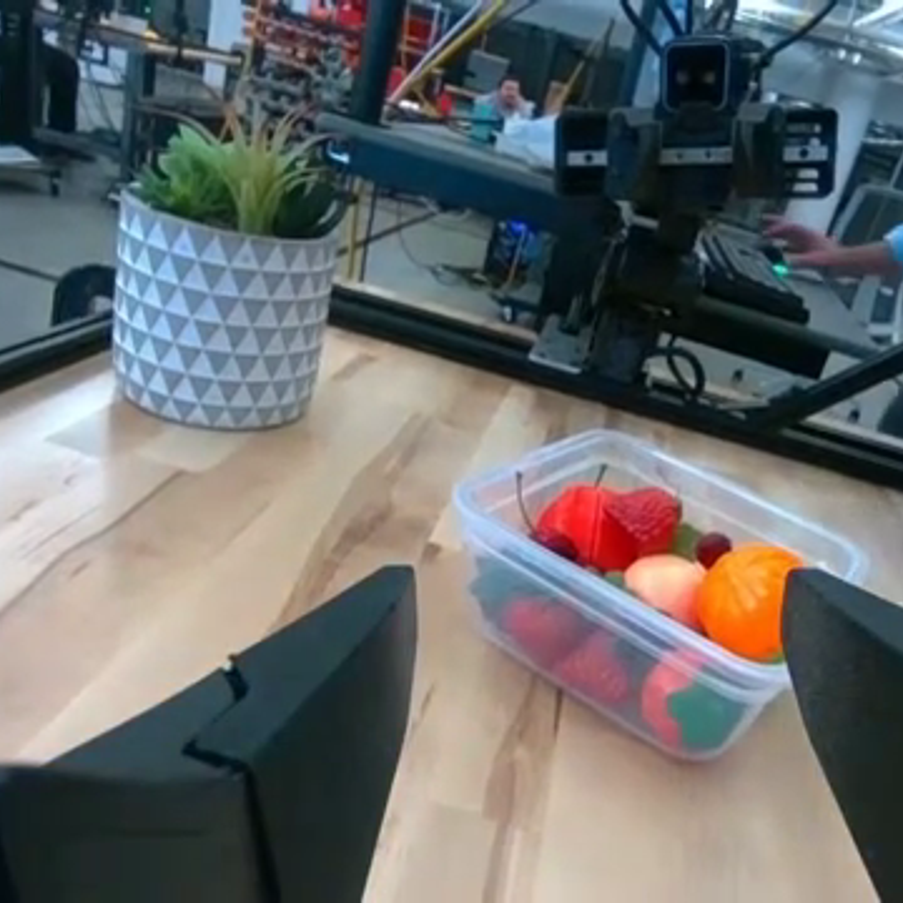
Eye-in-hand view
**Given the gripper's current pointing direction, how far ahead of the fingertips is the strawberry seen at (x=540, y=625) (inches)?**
About 7.1 inches.

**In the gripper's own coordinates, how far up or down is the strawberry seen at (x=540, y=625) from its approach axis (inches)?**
The TCP, moving up or down in the gripper's own frame to center on the strawberry seen at (x=540, y=625), needs to go 4.5 inches down.

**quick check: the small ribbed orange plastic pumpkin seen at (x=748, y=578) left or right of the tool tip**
Right, I think.

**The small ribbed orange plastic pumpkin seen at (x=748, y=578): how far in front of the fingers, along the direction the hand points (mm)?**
213 millimeters in the pointing direction.

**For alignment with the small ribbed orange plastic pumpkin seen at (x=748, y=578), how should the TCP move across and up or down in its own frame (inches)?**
Move 3.3 inches to the right and 4.4 inches down.

